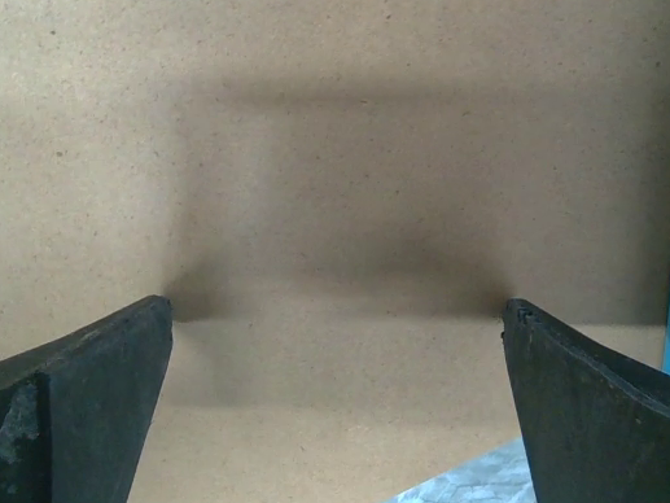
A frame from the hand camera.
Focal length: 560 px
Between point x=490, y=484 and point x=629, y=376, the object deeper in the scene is point x=490, y=484.
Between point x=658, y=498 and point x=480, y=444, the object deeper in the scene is point x=480, y=444.
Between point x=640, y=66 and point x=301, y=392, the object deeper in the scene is point x=301, y=392.
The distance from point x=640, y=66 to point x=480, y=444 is 4.7 inches.
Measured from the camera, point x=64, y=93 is 5.2 inches away.
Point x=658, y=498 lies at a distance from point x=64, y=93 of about 5.5 inches.
